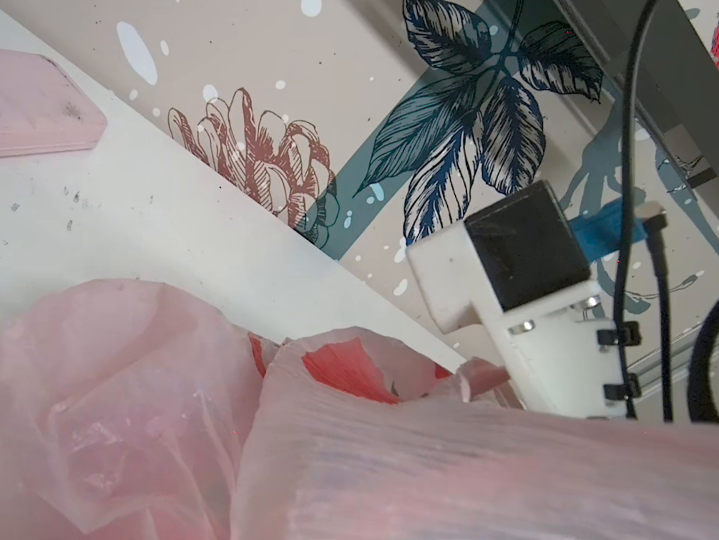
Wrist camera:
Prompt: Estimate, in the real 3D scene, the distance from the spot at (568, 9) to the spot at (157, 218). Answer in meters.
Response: 0.384 m

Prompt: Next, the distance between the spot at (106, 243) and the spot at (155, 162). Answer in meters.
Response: 0.171 m

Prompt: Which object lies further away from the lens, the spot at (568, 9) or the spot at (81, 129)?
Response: The spot at (568, 9)

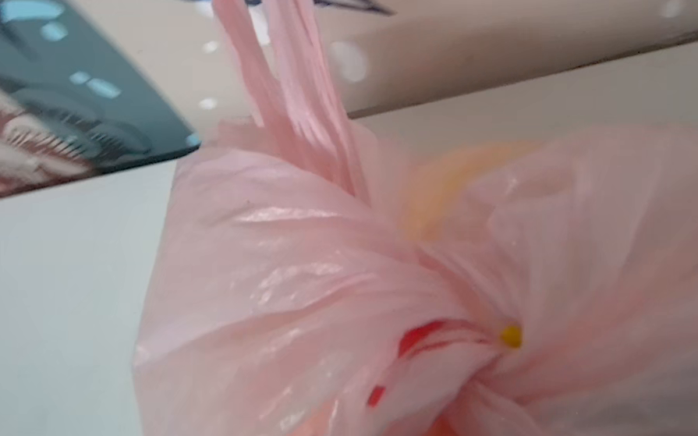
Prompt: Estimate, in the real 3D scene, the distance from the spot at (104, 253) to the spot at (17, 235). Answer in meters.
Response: 0.077 m

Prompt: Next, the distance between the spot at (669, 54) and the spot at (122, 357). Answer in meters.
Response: 0.316 m

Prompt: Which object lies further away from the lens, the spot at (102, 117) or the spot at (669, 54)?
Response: The spot at (102, 117)

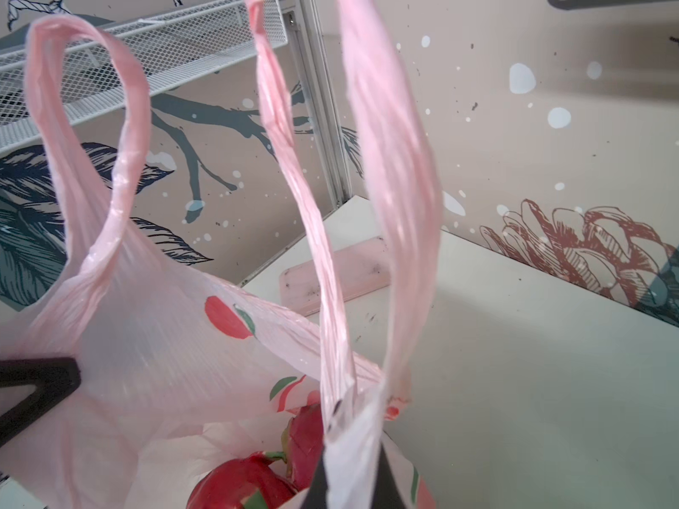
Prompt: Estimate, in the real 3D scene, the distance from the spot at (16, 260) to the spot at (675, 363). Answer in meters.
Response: 0.799 m

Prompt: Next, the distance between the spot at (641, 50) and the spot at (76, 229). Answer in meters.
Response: 0.453 m

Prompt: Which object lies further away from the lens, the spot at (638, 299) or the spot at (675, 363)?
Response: The spot at (638, 299)

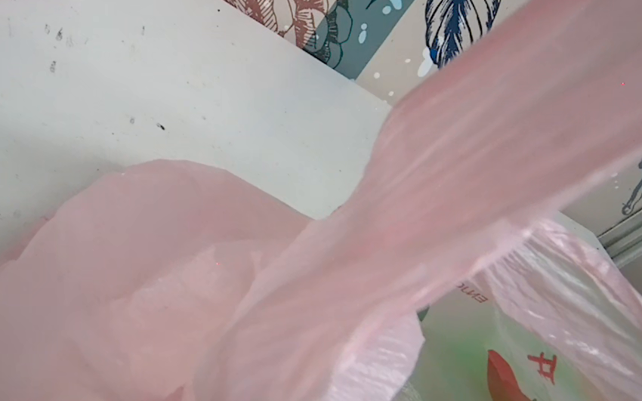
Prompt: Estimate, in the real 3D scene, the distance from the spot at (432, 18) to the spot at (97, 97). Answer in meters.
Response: 0.466 m

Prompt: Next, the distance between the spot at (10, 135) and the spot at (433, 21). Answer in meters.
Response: 0.541 m

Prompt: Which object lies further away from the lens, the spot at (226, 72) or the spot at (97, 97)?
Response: The spot at (226, 72)

